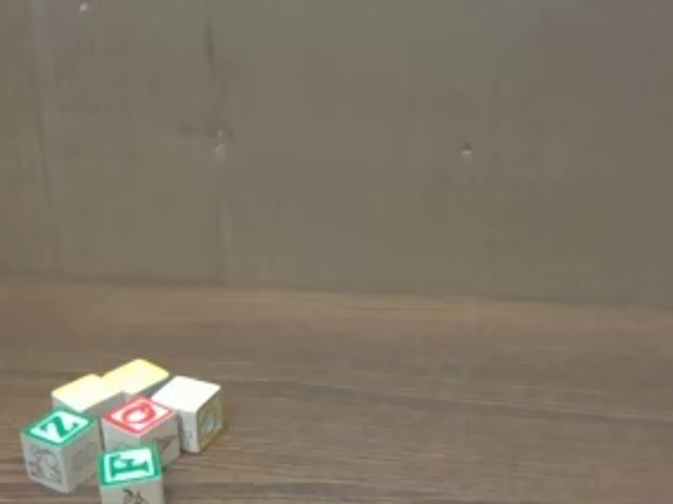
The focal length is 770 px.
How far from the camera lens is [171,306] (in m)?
0.607

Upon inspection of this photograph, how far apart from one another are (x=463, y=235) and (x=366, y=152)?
0.323 feet

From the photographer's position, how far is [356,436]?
1.458 feet

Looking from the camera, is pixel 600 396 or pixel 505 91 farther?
pixel 505 91

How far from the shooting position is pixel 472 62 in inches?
22.01

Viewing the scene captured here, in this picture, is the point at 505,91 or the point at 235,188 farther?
the point at 235,188

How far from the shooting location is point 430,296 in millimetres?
624

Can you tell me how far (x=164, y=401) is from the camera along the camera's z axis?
0.422 metres

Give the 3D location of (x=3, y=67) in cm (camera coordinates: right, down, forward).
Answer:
(-26.5, -14.6, 60.5)

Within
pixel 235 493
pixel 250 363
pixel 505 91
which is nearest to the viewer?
pixel 235 493

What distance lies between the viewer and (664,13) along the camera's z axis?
0.533 metres

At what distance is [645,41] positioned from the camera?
54.0 centimetres

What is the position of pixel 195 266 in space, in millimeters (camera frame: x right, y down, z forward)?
(-119, 13, 643)

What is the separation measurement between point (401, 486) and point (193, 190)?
0.315m

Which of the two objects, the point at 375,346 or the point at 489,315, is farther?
the point at 489,315

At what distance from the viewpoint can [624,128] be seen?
1.841ft

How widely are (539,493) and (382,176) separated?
0.277 meters

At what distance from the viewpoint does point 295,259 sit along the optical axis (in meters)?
0.628

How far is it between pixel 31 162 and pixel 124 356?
20.7cm

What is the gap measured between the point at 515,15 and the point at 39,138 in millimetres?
378

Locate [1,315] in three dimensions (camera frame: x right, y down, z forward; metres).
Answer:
(-0.267, 0.051, 0.591)

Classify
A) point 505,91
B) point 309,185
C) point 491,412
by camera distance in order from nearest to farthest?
point 491,412
point 505,91
point 309,185

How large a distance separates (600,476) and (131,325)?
1.142 feet
